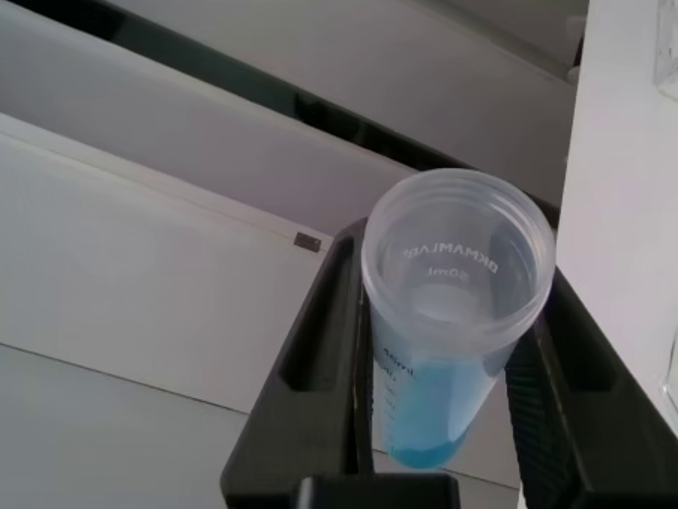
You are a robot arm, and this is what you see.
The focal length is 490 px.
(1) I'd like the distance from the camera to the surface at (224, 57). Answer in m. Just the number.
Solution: 1.422
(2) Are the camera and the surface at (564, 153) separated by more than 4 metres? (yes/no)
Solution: no
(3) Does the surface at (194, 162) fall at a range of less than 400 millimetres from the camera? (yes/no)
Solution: no
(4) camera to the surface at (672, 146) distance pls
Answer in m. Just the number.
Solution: 0.297
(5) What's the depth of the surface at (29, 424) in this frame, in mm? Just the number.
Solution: 924
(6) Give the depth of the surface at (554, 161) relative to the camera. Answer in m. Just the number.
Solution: 1.528
